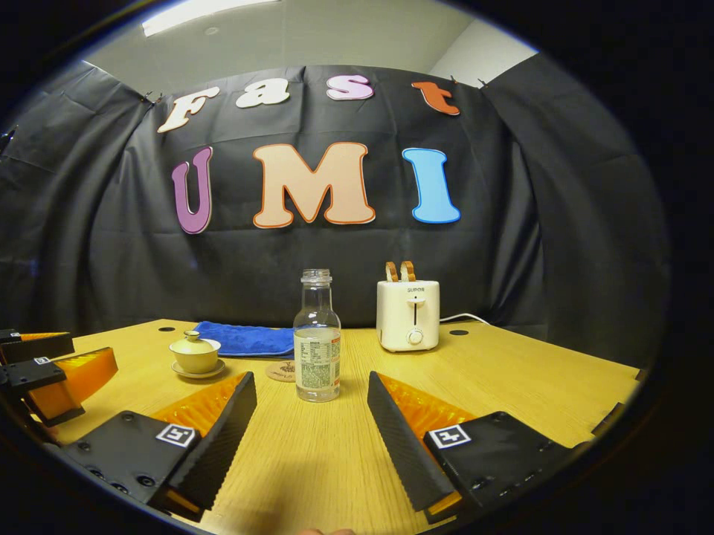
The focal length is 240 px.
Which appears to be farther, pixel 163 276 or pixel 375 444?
pixel 163 276

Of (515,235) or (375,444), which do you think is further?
(515,235)

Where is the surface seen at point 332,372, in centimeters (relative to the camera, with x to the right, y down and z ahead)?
(-2.6, 15.0, 27.1)

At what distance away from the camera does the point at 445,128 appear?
698 millimetres

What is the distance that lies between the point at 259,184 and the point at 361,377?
0.662m

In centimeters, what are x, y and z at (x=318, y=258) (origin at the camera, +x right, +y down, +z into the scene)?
(-10.9, -2.8, 67.3)

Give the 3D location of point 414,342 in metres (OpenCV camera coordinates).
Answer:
(0.119, 0.166, 0.441)

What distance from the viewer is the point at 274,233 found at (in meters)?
0.664

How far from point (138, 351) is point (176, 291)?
1.312ft

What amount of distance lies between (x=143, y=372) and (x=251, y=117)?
0.984m

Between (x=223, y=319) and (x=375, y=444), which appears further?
(x=223, y=319)

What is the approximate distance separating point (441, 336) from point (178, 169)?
1.087 meters

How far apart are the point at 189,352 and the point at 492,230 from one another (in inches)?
33.26

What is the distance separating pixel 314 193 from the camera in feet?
2.156

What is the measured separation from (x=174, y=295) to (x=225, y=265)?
0.836ft

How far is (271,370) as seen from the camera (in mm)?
350

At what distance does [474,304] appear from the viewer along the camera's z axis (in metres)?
0.682

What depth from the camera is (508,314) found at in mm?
678

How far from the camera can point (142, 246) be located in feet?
1.884

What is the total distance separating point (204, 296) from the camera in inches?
26.65

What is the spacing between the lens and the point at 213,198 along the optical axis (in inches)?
25.77
